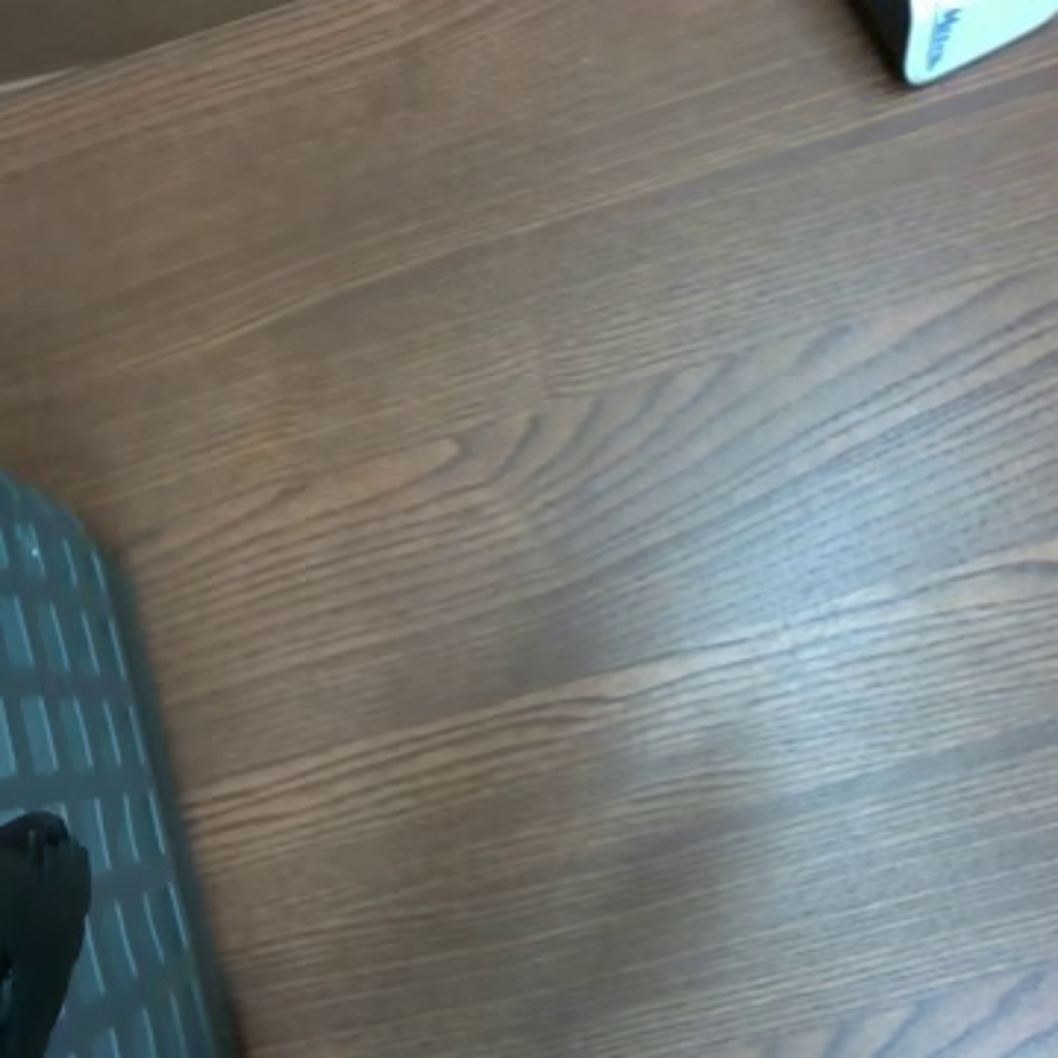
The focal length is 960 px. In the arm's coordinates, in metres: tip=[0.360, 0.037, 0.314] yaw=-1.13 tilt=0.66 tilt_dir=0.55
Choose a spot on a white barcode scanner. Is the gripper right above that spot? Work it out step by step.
White barcode scanner: at (930, 54)
Where the gripper would land: (652, 758)
Gap right in the image ≈ 0.128 m
Gap up in the image ≈ 0.310 m
Image right, in the arm's axes = (cos(yaw), sin(yaw)) = (cos(-1.13), sin(-1.13)) = (0.427, -0.904)
Image up, in the arm's axes = (-sin(yaw), cos(yaw)) = (0.904, 0.427)
Move = gap right × image right + gap up × image up = 0.128 × (0.427, -0.904) + 0.310 × (0.904, 0.427) = (0.335, 0.017) m
Target = tip + move = (0.360, 0.037) + (0.335, 0.017) = (0.695, 0.054) m
Distance to move = √(0.335² + 0.017²) = 0.335 m
Lined up (within 0.02 m)? 0.335 ≥ 0.02, so no
